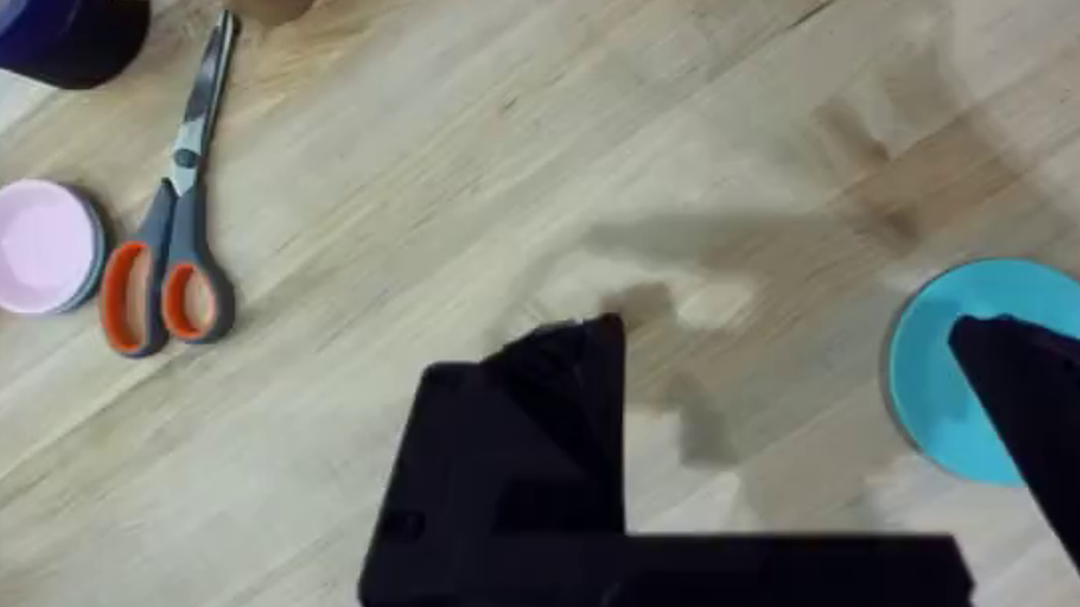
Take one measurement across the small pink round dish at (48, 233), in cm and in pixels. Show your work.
Actual span ≈ 7.6 cm
Opposite edges: (49, 184), (49, 313)
Span in pixels = 313 - 184 = 129 px
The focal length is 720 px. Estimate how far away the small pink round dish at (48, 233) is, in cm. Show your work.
Distance = focal length * actual span / span in pixels = 720 * 7.6 / 129 = 42.4 cm
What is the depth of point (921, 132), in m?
0.387
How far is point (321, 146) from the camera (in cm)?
42.6
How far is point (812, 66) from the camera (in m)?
0.395
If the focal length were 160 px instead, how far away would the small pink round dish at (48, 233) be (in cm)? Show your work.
Distance = focal length * actual span / span in pixels = 160 * 7.6 / 129 = 9.4 cm
